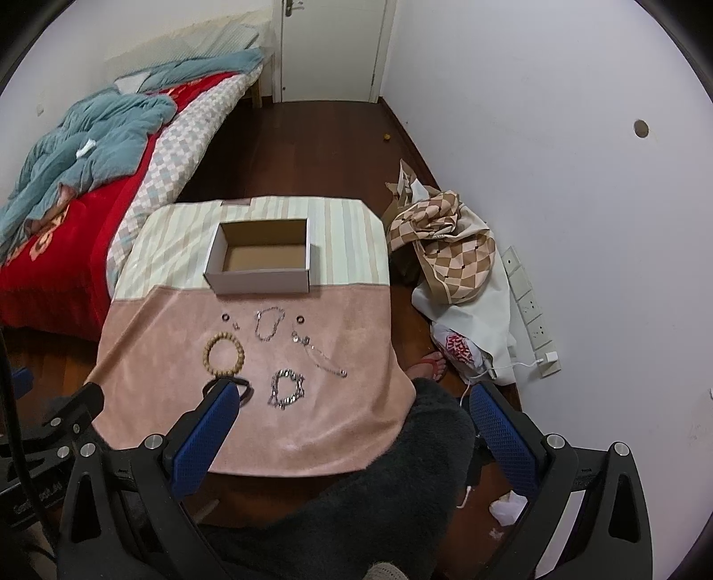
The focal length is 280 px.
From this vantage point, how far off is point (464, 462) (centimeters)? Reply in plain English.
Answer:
The camera sees point (464, 462) at a depth of 30.4 centimeters.
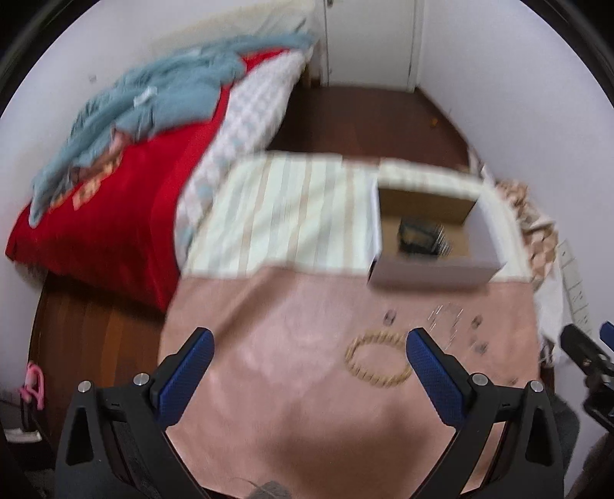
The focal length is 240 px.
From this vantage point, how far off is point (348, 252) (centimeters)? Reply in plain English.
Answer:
The camera sees point (348, 252) at a depth of 32.3 centimeters.
